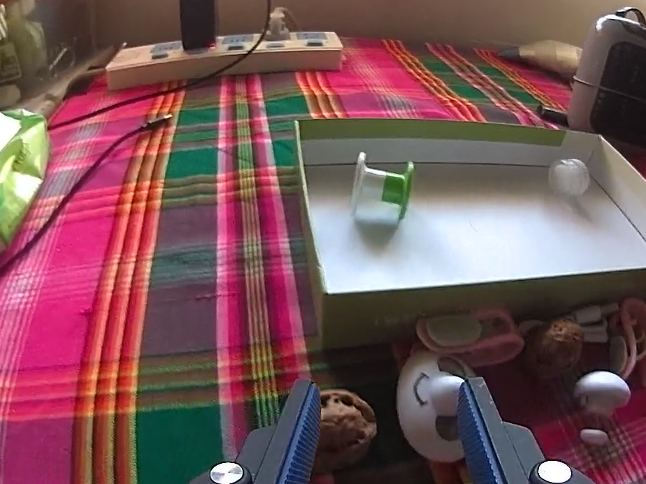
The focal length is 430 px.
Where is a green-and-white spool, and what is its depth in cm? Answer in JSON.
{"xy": [384, 187], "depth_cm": 22.7}
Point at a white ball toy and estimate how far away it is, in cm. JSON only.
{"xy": [432, 407], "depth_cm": 14.7}
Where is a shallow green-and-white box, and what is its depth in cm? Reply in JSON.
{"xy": [491, 288], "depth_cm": 17.3}
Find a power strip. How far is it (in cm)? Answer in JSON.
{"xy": [224, 56], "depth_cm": 36.5}
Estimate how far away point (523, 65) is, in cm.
53.7
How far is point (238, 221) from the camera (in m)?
0.231
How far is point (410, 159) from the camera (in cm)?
28.6
